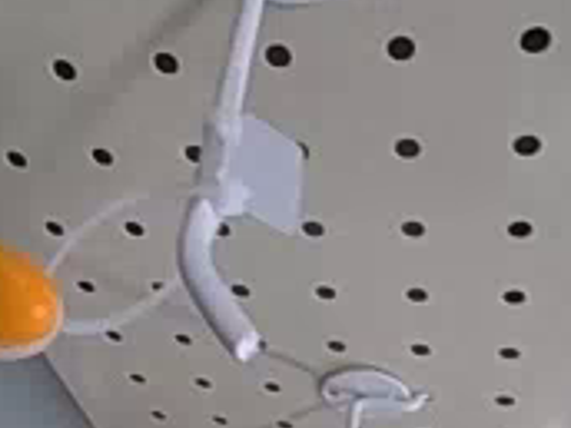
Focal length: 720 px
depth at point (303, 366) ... 26.4 cm.
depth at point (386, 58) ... 16.9 cm.
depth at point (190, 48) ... 17.7 cm.
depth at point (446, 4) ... 15.8 cm.
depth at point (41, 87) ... 19.4 cm.
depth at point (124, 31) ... 17.7 cm.
